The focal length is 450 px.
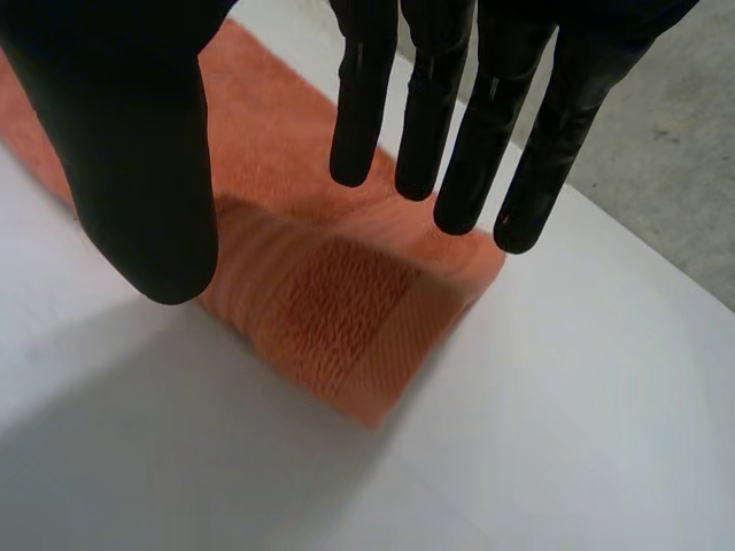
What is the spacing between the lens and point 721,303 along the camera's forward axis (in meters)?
0.551

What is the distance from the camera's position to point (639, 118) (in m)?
0.534

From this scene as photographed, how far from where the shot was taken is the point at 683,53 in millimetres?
494

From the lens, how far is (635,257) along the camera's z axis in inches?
19.62

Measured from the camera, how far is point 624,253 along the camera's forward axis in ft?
1.609

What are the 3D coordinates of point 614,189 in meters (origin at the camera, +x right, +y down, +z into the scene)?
(0.320, -0.104, 0.572)

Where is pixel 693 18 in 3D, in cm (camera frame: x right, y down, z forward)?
(35.2, -27.1, 48.0)

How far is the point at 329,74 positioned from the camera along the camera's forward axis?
421mm

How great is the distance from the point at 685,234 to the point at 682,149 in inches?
4.12

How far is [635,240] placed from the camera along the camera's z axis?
21.68 inches

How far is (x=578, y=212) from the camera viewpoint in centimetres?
51.3

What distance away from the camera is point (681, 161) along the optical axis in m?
0.529

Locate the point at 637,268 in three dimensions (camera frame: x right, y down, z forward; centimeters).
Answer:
(29.1, -0.4, 47.6)

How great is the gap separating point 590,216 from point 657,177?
0.107m

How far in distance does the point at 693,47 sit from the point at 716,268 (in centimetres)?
25.9

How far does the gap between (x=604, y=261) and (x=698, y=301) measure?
17.9 cm
